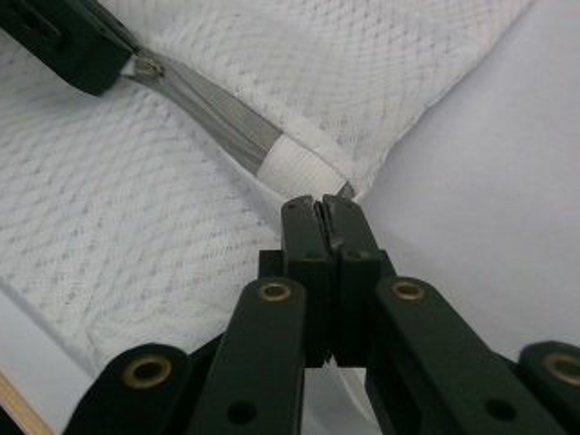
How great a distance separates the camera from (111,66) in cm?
12.8

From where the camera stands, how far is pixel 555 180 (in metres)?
0.14

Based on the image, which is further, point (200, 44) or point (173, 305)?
point (200, 44)

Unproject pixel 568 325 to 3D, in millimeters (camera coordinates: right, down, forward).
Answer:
(83, 32, 115)

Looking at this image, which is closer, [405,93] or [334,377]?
[334,377]

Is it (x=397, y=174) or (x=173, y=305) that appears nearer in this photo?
(x=173, y=305)

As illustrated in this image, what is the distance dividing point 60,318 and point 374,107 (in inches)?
4.77

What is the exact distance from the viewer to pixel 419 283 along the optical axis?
7.2 centimetres

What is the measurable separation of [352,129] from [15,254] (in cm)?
11.4

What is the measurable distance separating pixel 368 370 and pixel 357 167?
0.203 feet

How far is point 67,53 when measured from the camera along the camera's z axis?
120mm

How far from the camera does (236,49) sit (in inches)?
6.04

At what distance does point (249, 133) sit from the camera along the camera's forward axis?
12.9cm

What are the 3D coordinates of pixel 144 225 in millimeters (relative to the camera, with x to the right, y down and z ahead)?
(-45, 3, 124)

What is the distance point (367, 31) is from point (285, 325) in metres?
0.16

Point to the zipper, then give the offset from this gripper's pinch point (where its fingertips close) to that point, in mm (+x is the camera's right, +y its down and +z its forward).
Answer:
[222,113], offset (-33, -41, 20)

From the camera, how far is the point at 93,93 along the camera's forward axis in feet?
0.44

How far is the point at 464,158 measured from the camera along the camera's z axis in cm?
14.8
